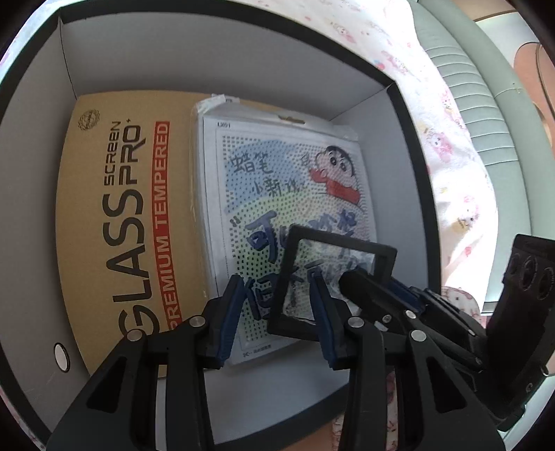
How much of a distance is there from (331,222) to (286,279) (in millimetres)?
73

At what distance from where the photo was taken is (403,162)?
180 millimetres

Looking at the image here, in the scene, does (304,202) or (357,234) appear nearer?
(304,202)

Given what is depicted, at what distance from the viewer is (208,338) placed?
7.2 centimetres

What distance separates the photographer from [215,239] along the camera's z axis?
12.7cm

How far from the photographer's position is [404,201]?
185mm

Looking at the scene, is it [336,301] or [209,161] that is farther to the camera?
[209,161]

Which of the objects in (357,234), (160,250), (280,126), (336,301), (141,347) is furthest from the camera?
(357,234)

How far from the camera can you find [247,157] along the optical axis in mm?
144

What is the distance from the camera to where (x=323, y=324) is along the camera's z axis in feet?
0.27

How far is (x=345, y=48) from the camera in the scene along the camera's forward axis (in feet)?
0.39

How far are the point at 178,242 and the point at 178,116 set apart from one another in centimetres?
9.2

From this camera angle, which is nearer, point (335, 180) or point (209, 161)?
point (209, 161)

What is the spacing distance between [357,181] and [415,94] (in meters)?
0.39

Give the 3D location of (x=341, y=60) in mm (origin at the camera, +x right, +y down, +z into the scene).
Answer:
(53, -136, 134)

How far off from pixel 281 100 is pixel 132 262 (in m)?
0.19

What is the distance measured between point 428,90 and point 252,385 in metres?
0.69

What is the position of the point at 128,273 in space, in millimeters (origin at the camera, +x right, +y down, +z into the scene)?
(-93, 30, 108)

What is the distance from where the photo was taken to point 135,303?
0.354ft

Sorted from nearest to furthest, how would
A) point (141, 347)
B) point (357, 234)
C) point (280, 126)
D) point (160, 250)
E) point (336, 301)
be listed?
point (141, 347)
point (336, 301)
point (160, 250)
point (280, 126)
point (357, 234)

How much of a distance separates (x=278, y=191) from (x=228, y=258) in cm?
5.9

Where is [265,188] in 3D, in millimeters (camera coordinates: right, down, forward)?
(-8, -26, 149)

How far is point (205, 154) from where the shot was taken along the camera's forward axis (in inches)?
5.05
